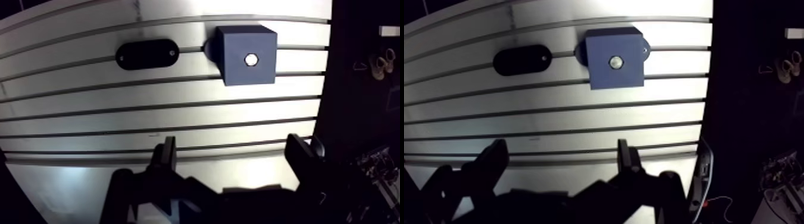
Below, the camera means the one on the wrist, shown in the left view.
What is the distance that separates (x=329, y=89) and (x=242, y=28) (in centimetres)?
147.9

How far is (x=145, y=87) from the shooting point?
38.9 centimetres

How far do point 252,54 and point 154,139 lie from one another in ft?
0.834

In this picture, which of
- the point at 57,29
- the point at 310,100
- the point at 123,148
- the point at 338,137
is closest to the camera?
the point at 57,29

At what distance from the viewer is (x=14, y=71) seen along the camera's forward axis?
0.359 metres

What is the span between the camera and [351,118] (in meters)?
1.578

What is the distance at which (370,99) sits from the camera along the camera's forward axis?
1495 mm

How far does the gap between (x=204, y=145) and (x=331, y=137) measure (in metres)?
1.672

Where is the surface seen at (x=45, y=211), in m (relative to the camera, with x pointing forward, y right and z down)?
(0.578, -0.468, 0.312)

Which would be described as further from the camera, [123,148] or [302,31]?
[123,148]

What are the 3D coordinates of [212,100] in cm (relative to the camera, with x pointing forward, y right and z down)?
(40.4, 3.8, -2.5)

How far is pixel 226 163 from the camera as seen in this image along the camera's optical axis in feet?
1.546

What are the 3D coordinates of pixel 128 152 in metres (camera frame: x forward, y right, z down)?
(0.466, -0.133, 0.081)

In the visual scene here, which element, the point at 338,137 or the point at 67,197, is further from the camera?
the point at 338,137

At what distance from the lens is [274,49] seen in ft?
0.938

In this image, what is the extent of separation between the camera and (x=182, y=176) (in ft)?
1.587

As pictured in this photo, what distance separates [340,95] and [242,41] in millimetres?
1609

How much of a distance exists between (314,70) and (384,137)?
2.200 metres

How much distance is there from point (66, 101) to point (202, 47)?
0.912 ft

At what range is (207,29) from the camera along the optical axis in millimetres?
339

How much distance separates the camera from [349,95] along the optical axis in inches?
58.03

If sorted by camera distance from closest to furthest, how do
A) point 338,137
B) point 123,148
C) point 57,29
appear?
point 57,29 < point 123,148 < point 338,137

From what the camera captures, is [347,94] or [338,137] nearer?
[347,94]
